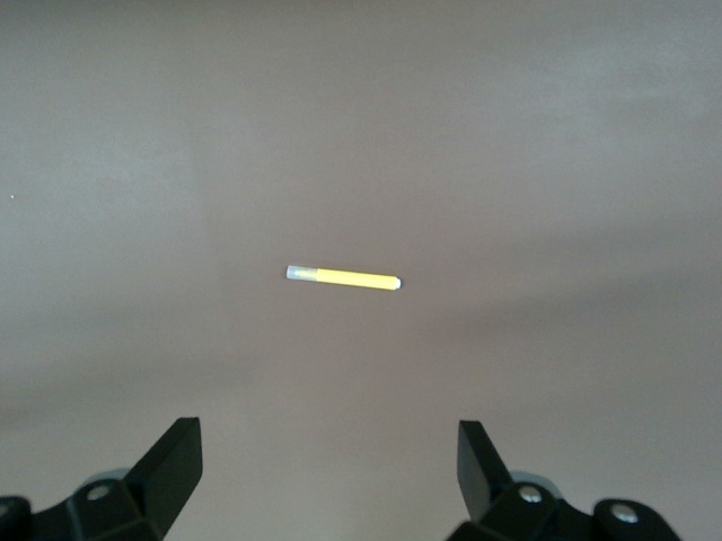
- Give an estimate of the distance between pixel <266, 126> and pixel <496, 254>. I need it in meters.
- About 0.301 m.
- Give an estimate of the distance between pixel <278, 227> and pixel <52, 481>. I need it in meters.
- About 0.460 m.
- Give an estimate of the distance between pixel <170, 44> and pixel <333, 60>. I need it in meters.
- About 0.176 m.
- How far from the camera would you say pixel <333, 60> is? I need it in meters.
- About 0.472 m.
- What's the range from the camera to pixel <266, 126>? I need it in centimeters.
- About 48.5 cm.
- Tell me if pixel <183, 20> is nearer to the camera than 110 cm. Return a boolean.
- True
